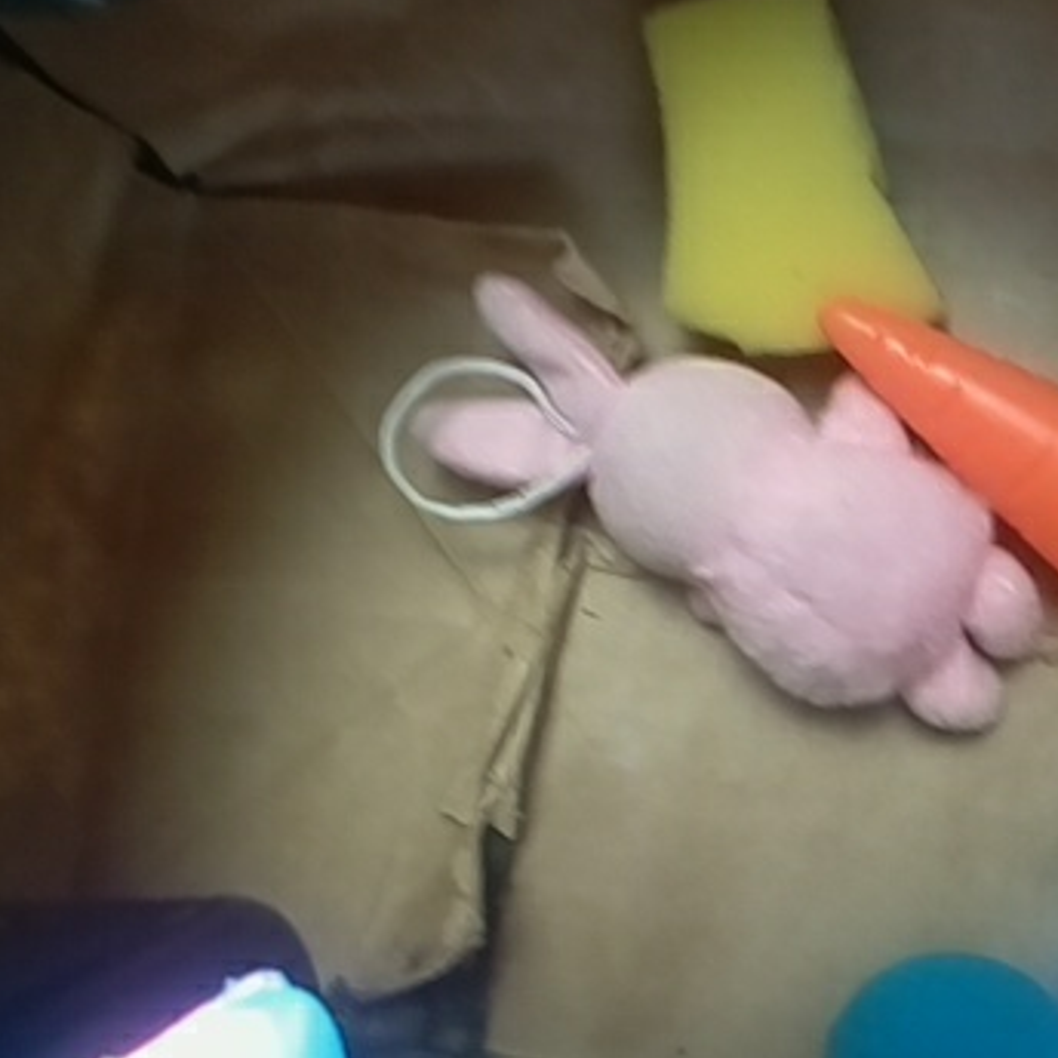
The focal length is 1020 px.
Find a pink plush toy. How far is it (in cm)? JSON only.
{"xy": [813, 536], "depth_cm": 15.2}
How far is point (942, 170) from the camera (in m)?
0.179
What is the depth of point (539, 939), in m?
0.184
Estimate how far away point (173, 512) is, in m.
0.198
